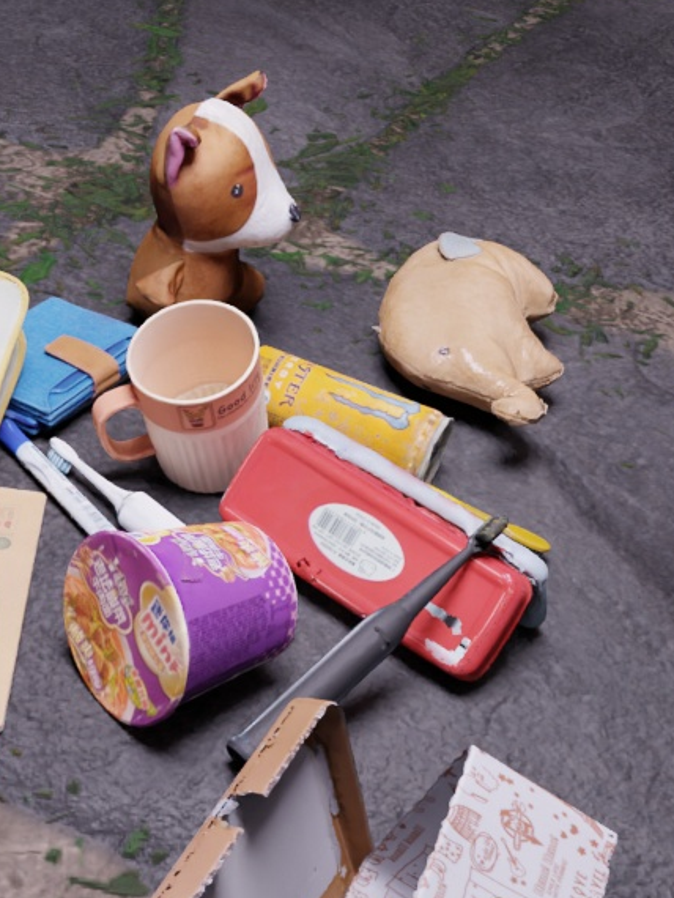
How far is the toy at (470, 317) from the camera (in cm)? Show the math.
Edge pixels: (383, 295), (564, 368)
Actual span parallel to the image plane ~ 14.6 cm
Span in pixels = sqrt((564 - 383)**2 + (368 - 295)**2) = 195 px
Focal length ~ 1440 px
Depth = focal length * actual span / span in pixels = 1440 * 14.6 / 195 = 107.8 cm
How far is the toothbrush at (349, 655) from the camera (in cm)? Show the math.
Edge pixels: (235, 762), (504, 520)
Actual span parallel to the image plane ~ 20.3 cm
Span in pixels = sqrt((504 - 235)**2 + (762 - 520)**2) = 362 px
Depth = focal length * actual span / span in pixels = 1440 * 20.3 / 362 = 80.8 cm
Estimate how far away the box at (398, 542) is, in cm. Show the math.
Edge pixels: (263, 434), (543, 615)
Actual span parallel to the image plane ~ 21.0 cm
Span in pixels = sqrt((543 - 263)**2 + (615 - 434)**2) = 333 px
Depth = focal length * actual span / span in pixels = 1440 * 21.0 / 333 = 90.8 cm
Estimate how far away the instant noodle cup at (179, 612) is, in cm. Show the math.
Edge pixels: (62, 619), (297, 619)
Actual span parallel to the image plane ~ 13.2 cm
Span in pixels = 297 - 62 = 235 px
Depth = focal length * actual span / span in pixels = 1440 * 13.2 / 235 = 80.9 cm
